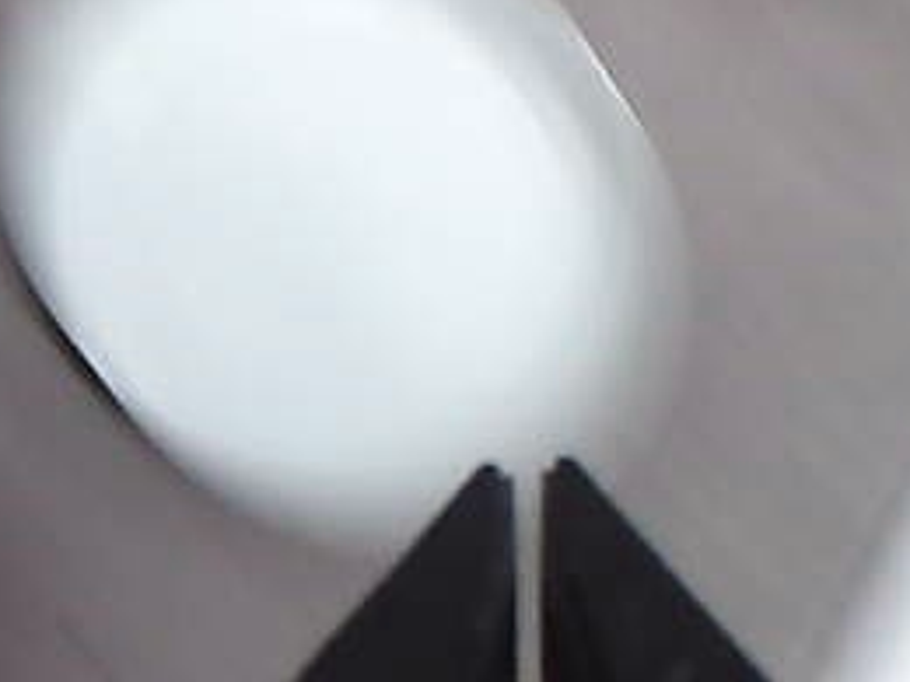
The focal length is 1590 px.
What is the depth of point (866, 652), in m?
0.451
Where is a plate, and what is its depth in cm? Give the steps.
Pixel: (334, 197)
Edges: (86, 355), (571, 23)
Apparent size = sqrt((571 - 86)^2 + (355 - 23)^2) = 588 px
Physical size: about 18.4 cm
Depth = focal length * physical size / apparent size = 1590 * 18.4 / 588 = 49.8 cm
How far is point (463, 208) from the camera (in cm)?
48.6
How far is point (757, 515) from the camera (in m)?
0.463
